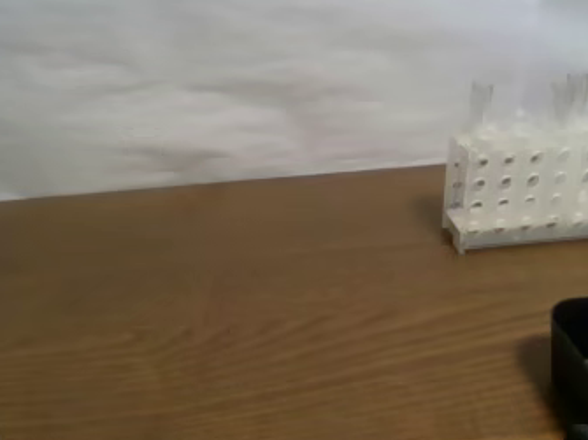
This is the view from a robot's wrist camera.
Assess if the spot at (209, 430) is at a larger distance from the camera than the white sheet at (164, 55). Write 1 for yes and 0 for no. 0
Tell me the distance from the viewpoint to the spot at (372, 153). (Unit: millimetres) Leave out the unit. 636
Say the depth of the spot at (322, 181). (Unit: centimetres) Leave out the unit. 61.8
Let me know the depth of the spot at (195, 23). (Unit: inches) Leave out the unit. 22.0
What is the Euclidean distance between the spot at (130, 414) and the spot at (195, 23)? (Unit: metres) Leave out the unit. 0.382
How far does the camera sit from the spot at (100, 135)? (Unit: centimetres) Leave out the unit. 60.2
